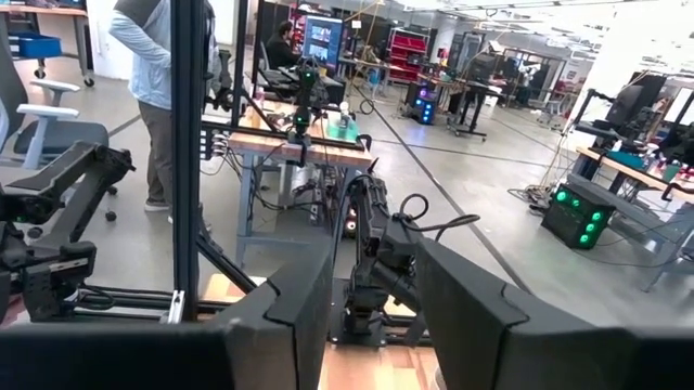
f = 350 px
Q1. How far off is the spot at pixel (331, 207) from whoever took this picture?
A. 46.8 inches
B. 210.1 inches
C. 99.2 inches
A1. C.

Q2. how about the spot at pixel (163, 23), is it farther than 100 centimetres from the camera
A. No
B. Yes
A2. B.

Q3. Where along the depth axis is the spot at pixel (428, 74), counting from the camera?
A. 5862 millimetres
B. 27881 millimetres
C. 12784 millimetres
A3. A.

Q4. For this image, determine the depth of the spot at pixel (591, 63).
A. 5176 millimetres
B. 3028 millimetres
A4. A.

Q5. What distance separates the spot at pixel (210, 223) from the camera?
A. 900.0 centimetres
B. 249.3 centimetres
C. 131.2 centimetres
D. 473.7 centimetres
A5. B.

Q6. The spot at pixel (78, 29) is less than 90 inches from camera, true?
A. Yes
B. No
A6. B.

